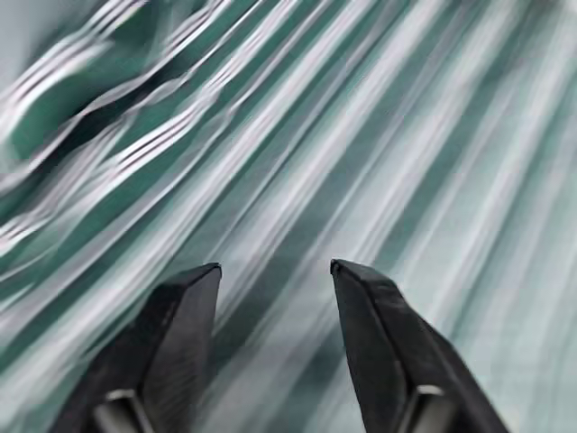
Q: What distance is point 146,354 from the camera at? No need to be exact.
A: About 6 cm
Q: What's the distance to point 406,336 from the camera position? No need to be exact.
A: About 6 cm
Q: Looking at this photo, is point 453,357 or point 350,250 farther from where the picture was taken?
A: Point 350,250
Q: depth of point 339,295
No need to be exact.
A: About 10 cm
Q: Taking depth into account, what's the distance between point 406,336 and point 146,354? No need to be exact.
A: About 5 cm
